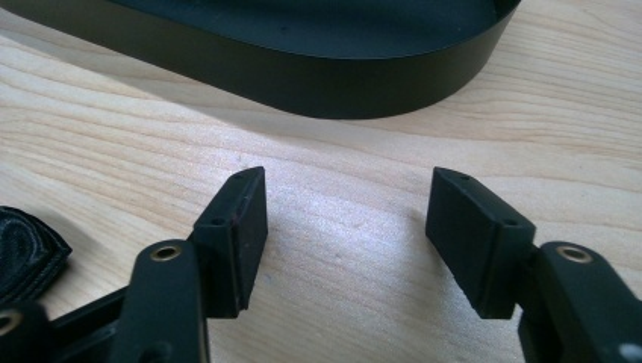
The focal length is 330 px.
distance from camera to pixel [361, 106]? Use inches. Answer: 4.9 inches
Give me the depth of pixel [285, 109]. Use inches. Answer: 5.2 inches
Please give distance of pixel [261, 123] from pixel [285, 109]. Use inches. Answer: 0.4 inches
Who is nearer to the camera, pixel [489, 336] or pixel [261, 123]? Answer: pixel [489, 336]
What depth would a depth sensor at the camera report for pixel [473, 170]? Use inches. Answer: 4.7 inches
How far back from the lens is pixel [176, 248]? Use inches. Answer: 2.4 inches
